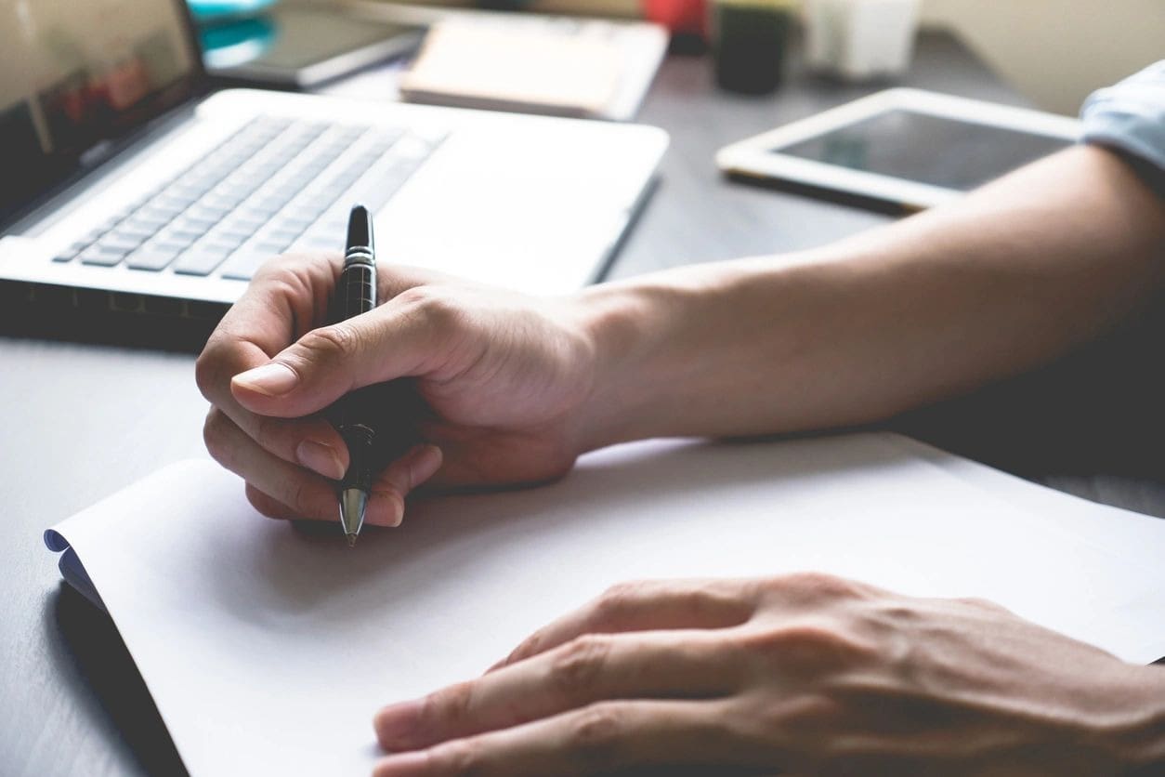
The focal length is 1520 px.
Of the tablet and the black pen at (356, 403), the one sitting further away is the tablet.
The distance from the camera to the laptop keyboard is 0.713 meters.
